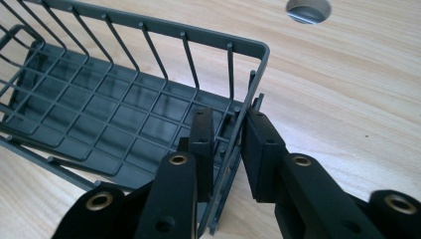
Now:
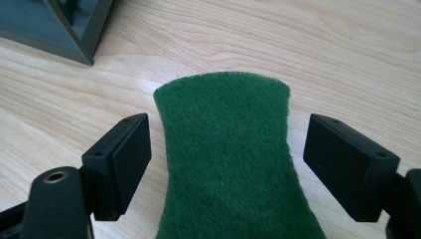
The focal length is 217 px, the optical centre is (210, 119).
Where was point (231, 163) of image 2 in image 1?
out of view
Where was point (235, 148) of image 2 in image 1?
out of view
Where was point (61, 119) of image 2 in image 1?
out of view
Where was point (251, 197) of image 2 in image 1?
out of view
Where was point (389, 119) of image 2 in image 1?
out of view
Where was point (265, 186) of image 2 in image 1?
out of view
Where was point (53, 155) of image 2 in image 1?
out of view
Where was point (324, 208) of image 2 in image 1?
out of view
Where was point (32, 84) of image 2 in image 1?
out of view
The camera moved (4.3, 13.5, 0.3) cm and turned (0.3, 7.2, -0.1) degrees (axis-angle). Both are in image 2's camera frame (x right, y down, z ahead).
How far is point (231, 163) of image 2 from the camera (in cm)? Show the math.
Match in image 1: out of view, so can't triangulate
Estimated depth ~ 9.9 cm
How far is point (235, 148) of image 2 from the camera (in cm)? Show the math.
Match in image 1: out of view, so can't triangulate
Estimated depth ~ 10.4 cm
